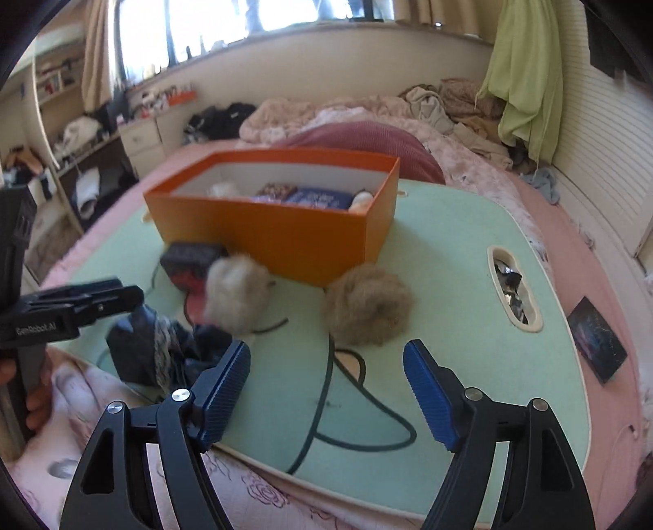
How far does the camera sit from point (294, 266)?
185 mm

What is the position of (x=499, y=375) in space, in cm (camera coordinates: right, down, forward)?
(11.3, 6.3, 12.6)

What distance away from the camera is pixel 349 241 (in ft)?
0.489

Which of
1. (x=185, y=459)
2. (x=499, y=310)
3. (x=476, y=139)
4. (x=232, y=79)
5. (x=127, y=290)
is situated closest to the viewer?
(x=185, y=459)

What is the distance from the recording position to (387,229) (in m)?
0.233

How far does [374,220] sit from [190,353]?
13.7 cm

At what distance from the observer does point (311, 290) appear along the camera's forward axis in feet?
0.626

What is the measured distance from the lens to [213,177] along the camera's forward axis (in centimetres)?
30.0

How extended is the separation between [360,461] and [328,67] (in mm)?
1480

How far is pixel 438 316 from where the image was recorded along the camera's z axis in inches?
6.52

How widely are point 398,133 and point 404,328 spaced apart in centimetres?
39.7

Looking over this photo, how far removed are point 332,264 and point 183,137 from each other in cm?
158.6

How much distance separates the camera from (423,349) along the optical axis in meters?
0.097

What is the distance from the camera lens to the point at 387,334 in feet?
0.481

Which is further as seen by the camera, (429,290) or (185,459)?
(429,290)

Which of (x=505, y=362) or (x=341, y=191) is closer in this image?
(x=505, y=362)

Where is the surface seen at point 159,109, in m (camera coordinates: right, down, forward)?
(-1.009, -1.023, 1.020)

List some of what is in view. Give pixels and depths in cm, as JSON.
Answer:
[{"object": "pale green lap table", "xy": [448, 252], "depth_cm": 21.6}, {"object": "brown fluffy ball", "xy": [367, 305], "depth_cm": 13.6}, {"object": "crumpled dark blue bag", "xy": [163, 351], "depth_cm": 10.9}, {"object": "blue packet", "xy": [318, 197], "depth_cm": 25.3}, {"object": "white fluffy ball", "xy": [237, 294], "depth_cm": 14.8}, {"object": "open orange box", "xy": [285, 237], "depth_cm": 16.8}]
